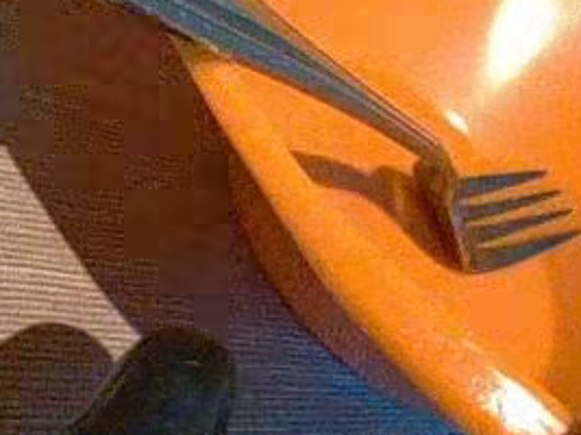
The point at <94, 125> is how far from the camera?
[A] 6.1 inches
[B] 10.6 inches
[C] 3.6 inches
[D] 18.2 inches
=> A
The point at <460, 33> is how far from the camera?
[A] 51.2 inches
[B] 28.4 inches
[C] 15.8 inches
[D] 8.8 inches
=> D
The point at <92, 135> is how far from the camera?
[A] 6.1 inches
[B] 3.6 inches
=> A
